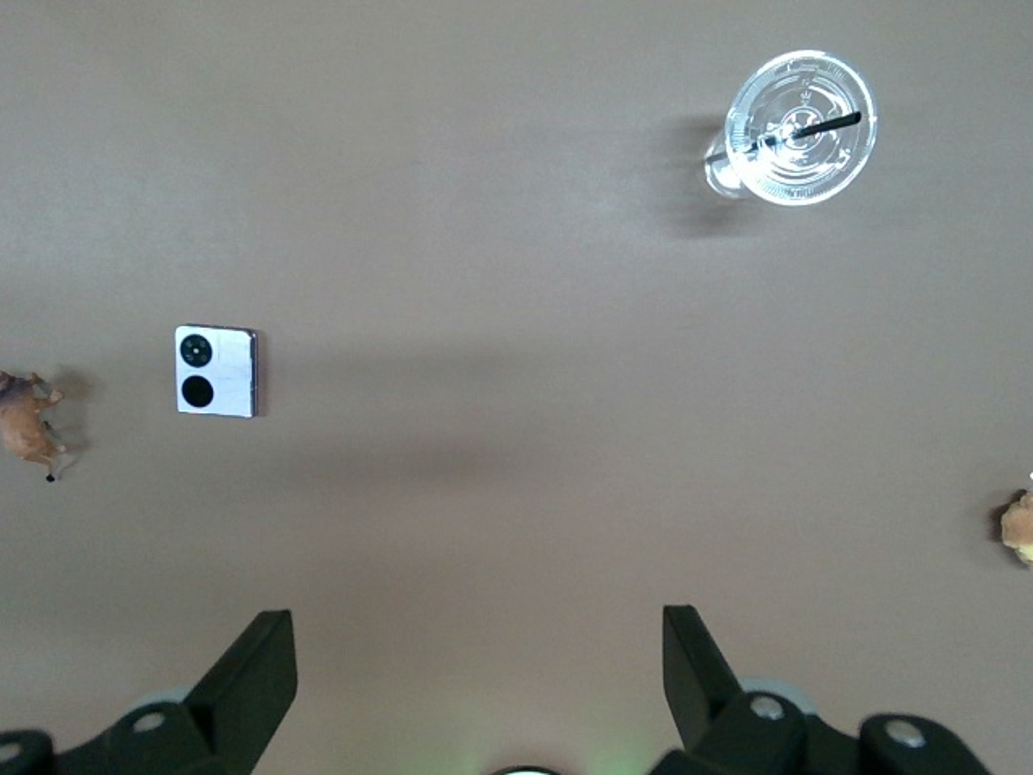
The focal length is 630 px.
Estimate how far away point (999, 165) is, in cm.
53.4
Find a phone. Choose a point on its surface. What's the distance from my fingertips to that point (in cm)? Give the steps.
Where the fingertips would meet: pixel (479, 617), depth: about 16.4 cm
Phone: pixel (217, 356), depth: about 59.0 cm
Ahead = object depth - fingertip depth = 59.0 - 16.4 = 42.6 cm
Right of the fingertips: about -27.7 cm
Down from the fingertips: about -9.2 cm
Distance = sqrt(ahead^2 + right^2 + down^2) = sqrt(42.6^2 + (-27.7)^2 + (-9.2)^2) = 51.6 cm
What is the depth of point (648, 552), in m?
0.621
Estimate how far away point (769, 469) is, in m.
0.598
